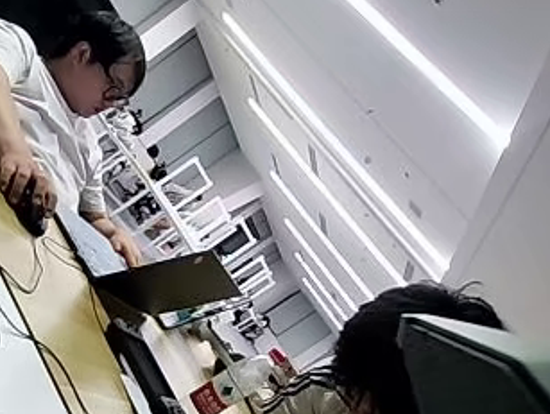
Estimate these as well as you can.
Can you tell if pixel 11,411 is more than 20 centimeters away from the camera?
Answer:
Yep
How big is the depth gap between pixel 61,223 and pixel 76,310 in cm? Tell me briefly.
Answer:
Depth difference is 23.1 centimeters.
Please tell me the depth of pixel 79,339 as seen from the camera. (in cm) Tell me briefly.
Answer:
The depth is 69.6 centimeters.
Please verify whether the lens is less than 90 centimeters from pixel 83,83.
Answer:
Nope
what is distance of pixel 185,267 to the camera
(in cm) Tell me briefly.
Answer:
The camera is 101.0 centimeters from pixel 185,267.
Length of the straight line joining pixel 11,411 and pixel 79,339 in cm? Tell me briefly.
Answer:
Just about 27.5 centimeters.
